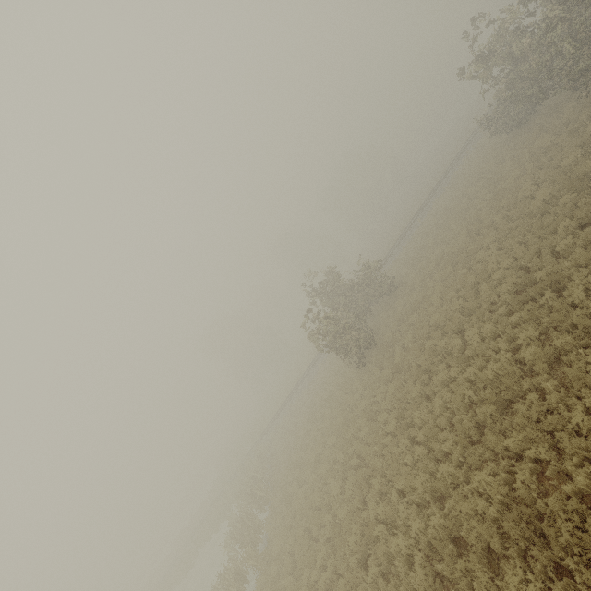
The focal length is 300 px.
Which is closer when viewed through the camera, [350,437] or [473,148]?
[350,437]

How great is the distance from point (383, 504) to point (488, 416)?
518cm

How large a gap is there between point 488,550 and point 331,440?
11.1 m

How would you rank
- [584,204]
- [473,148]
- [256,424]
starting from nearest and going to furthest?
[584,204] < [473,148] < [256,424]

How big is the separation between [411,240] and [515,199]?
15.4m

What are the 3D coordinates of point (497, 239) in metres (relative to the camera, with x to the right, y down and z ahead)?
(10.56, -2.92, 15.46)

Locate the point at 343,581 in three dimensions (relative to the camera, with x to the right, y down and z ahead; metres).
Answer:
(1.65, 9.72, 10.05)

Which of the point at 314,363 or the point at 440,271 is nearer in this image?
the point at 440,271

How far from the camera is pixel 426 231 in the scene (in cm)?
2802

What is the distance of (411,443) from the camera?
11.8 metres

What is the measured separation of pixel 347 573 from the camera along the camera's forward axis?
31.9 feet

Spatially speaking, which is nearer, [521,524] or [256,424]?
[521,524]

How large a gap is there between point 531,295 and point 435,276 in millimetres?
8547

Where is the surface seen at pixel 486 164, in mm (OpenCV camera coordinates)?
(15770, -10806, 24438)

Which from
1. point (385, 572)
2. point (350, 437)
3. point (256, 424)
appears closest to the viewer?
point (385, 572)

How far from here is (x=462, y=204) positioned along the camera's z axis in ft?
77.5

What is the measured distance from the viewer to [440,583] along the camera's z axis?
24.8 ft

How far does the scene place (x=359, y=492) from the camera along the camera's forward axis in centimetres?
1250
